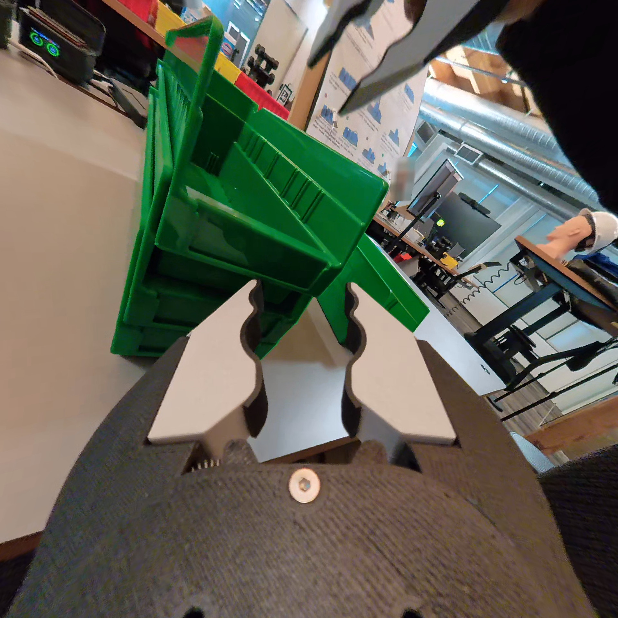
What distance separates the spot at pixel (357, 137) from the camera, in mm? 545 mm
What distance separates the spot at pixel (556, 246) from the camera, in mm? 1663 mm
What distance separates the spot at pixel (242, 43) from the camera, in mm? 2597 mm
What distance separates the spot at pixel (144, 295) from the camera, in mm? 128 mm
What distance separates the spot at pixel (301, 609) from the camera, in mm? 37 mm
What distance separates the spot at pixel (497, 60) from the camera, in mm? 3978 mm
